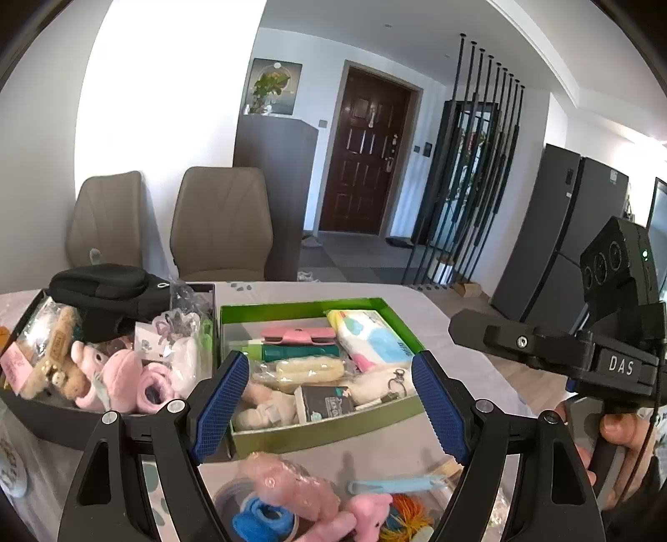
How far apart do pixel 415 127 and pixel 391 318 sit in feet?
9.43

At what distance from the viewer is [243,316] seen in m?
0.36

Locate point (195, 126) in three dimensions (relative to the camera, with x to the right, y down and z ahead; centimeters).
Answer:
(-56.8, -66.3, 81.7)

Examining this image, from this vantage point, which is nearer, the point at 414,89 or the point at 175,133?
the point at 175,133

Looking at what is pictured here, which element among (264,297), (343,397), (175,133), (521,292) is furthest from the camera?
(521,292)

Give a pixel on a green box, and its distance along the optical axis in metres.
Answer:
(317, 307), 0.402 metres

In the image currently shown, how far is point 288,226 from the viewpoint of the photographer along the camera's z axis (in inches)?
48.75

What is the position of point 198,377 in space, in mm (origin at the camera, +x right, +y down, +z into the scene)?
(-114, 79, 189)

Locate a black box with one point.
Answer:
[54,421]

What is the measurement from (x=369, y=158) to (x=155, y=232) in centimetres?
230.5

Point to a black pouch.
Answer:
(104,284)

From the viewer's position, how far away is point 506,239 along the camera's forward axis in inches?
78.13

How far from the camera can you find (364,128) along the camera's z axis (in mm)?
2337

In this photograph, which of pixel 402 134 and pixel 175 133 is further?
pixel 402 134

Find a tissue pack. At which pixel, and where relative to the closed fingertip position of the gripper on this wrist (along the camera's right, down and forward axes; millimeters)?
(371, 338), offset (60, 43, 234)

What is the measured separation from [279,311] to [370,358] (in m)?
0.15

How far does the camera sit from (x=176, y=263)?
93.9cm

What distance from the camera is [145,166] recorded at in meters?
0.81

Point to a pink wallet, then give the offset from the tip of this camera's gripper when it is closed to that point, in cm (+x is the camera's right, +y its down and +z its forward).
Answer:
(298, 334), offset (-4.2, 3.1, 19.7)

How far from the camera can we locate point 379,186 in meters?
2.78

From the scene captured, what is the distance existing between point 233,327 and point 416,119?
3004mm

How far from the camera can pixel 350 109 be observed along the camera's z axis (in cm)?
216.5

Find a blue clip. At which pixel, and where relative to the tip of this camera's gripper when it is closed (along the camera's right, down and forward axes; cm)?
(396, 486), offset (7.2, 18.7, 8.0)
